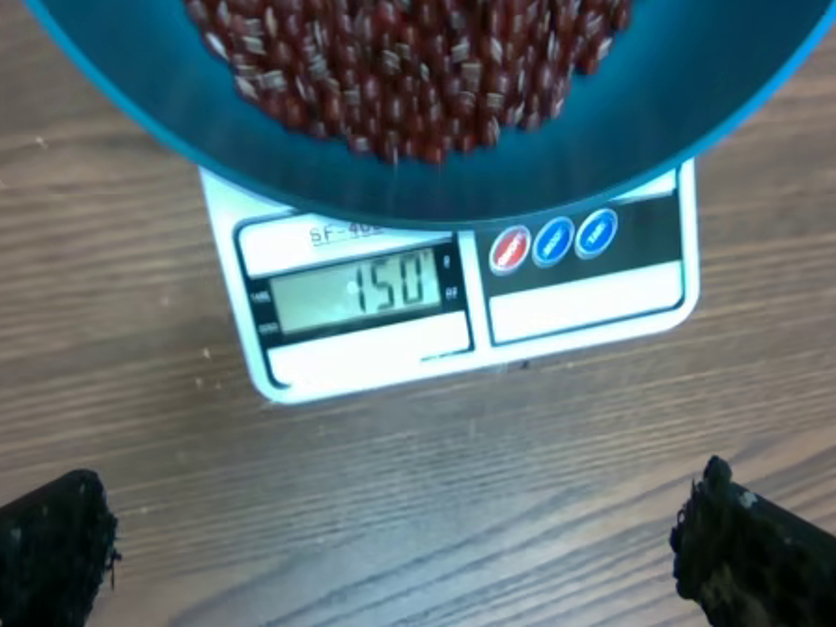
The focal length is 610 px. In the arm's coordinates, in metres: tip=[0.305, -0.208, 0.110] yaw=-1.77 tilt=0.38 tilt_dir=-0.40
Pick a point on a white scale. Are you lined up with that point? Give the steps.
White scale: at (376, 306)
Spot straight below the gripper: (380, 366)
Offset right in the picture ~ -0.001 m
Offset up in the picture ~ 0.020 m
Picture right, in the arm's axes = (cos(yaw), sin(yaw)) = (cos(-1.77), sin(-1.77)) = (-0.198, -0.980)
Picture up, in the arm's axes = (-sin(yaw), cos(yaw)) = (0.980, -0.198)
Move = offset right * picture right + offset up * picture up = -0.001 * (-0.198, -0.980) + 0.020 * (0.980, -0.198) = (0.020, -0.003) m
Target = tip + move = (0.305, -0.208) + (0.020, -0.003) = (0.325, -0.211) m
Distance to move = sqrt(0.020**2 + (-0.003)**2) = 0.02022 m
Lined up (within 0.02 m)? 0.02022 >= 0.02, so no
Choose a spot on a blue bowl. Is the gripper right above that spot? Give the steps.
Blue bowl: at (736, 12)
Spot straight below the gripper: (380, 366)
Offset right in the picture ~ 0.073 m
Offset up in the picture ~ 0.091 m
Picture right, in the arm's axes = (cos(yaw), sin(yaw)) = (cos(-1.77), sin(-1.77)) = (-0.198, -0.980)
Picture up, in the arm's axes = (-sin(yaw), cos(yaw)) = (0.980, -0.198)
Move = offset right * picture right + offset up * picture up = 0.073 * (-0.198, -0.980) + 0.091 * (0.980, -0.198) = (0.075, -0.090) m
Target = tip + move = (0.305, -0.208) + (0.075, -0.090) = (0.380, -0.298) m
Distance to move = sqrt(0.075**2 + (-0.090)**2) = 0.117 m
Lined up (within 0.02 m)? 0.117 >= 0.02, so no
